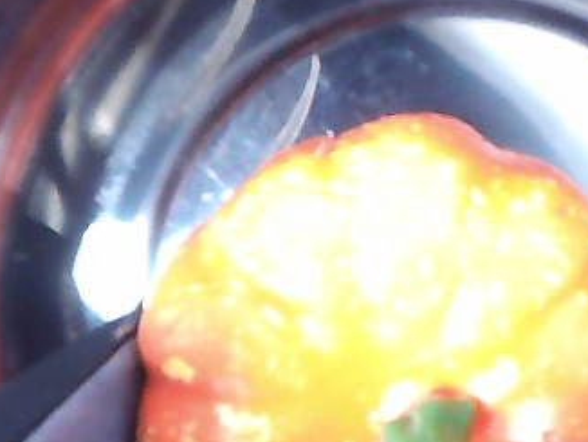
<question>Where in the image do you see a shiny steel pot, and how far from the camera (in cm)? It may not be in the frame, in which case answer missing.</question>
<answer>(22, 92), 15.0 centimetres</answer>
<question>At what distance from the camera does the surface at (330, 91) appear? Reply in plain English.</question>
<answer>Seen from the camera, the surface at (330, 91) lies at a depth of 19.0 centimetres.</answer>
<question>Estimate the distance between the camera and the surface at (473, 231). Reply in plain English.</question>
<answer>The depth of the surface at (473, 231) is 10.5 centimetres.</answer>
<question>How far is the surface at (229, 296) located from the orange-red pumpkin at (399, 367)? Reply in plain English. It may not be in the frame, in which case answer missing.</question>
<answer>Taking depth into account, the surface at (229, 296) and the orange-red pumpkin at (399, 367) are 2.3 centimetres apart.</answer>
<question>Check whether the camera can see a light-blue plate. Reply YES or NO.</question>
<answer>NO</answer>
